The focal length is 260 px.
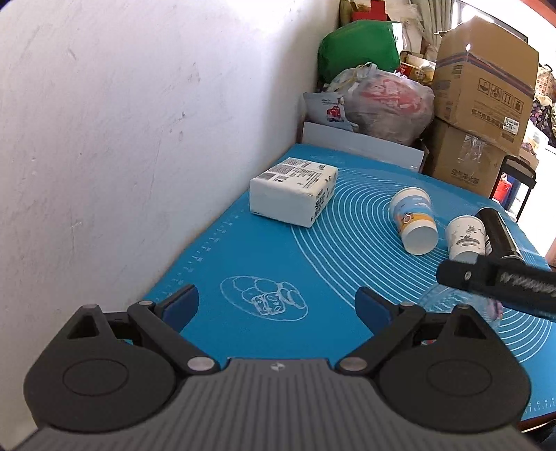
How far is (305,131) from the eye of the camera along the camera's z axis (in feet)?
2.401

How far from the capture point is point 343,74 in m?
0.740

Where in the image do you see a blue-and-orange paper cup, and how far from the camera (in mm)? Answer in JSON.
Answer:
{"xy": [414, 220], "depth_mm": 314}

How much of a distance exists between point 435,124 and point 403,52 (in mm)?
831

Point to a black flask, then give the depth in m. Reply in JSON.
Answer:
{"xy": [499, 234], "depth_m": 0.291}

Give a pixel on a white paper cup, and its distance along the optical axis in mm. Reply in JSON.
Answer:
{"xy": [464, 238], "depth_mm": 286}

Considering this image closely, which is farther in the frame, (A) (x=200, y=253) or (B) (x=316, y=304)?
(A) (x=200, y=253)

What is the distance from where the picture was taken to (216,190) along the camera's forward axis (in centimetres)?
33.2

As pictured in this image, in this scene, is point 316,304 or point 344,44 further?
point 344,44

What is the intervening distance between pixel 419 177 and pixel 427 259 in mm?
416

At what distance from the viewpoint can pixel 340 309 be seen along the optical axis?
9.33 inches

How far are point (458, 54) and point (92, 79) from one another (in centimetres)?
85.1

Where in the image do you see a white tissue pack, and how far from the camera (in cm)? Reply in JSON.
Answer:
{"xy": [294, 196], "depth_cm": 32.2}

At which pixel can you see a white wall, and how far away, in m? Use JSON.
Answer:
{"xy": [139, 139], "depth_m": 0.173}

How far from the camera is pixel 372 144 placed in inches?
26.62

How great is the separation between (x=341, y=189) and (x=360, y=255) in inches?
7.88

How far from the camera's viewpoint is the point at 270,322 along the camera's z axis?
217mm

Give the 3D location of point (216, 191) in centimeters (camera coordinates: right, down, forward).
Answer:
(-8.1, -4.8, 33.3)

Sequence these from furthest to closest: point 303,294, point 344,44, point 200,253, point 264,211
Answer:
1. point 344,44
2. point 264,211
3. point 200,253
4. point 303,294

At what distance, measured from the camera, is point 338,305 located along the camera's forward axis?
24.2 centimetres

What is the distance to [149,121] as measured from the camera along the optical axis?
7.00 inches

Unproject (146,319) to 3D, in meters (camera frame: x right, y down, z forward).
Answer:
(-0.047, 0.032, 0.079)
